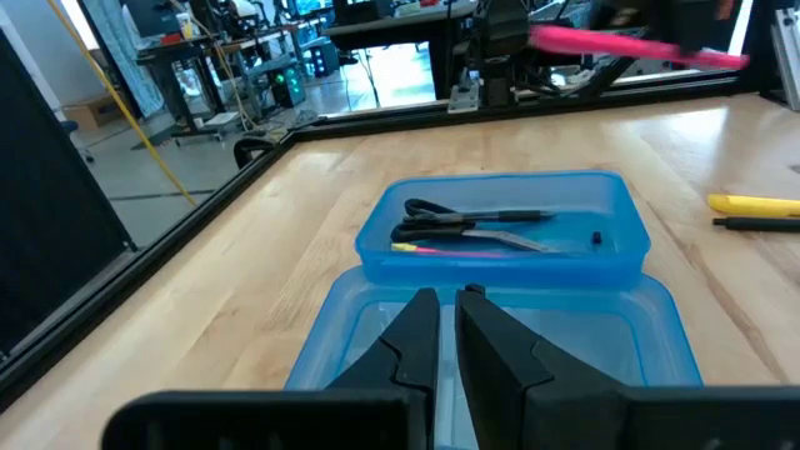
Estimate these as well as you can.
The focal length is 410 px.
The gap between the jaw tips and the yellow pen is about 360 millimetres.
